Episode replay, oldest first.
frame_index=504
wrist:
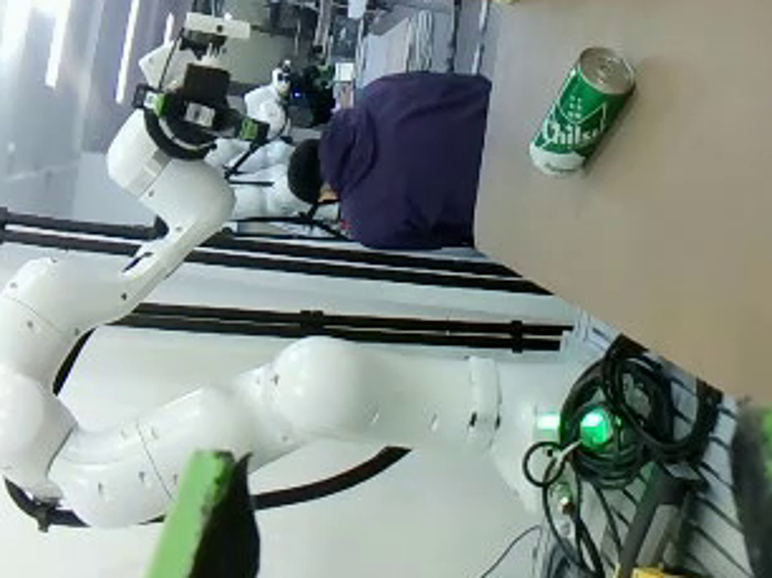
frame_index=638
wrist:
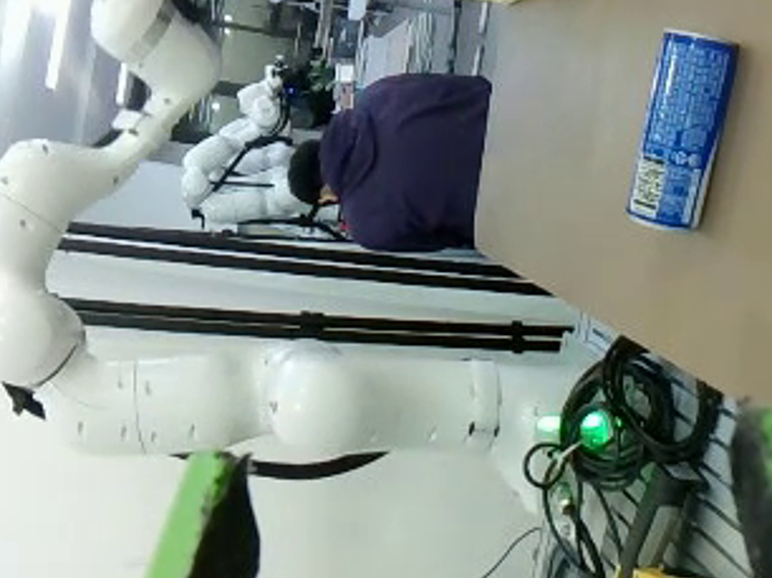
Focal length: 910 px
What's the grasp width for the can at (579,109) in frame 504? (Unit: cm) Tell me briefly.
Roughly 5.4 cm.
